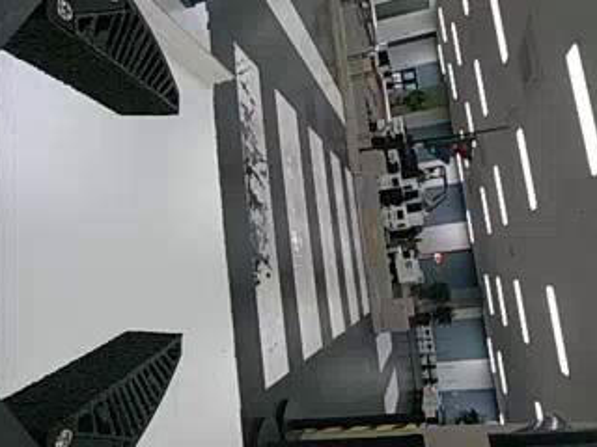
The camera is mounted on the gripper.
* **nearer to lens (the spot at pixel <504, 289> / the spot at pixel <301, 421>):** spot at pixel <301, 421>
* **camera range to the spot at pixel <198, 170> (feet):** 2.1
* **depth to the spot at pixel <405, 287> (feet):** 33.0
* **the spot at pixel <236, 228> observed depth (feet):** 7.9
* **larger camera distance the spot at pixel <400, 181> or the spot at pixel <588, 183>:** spot at pixel <400, 181>
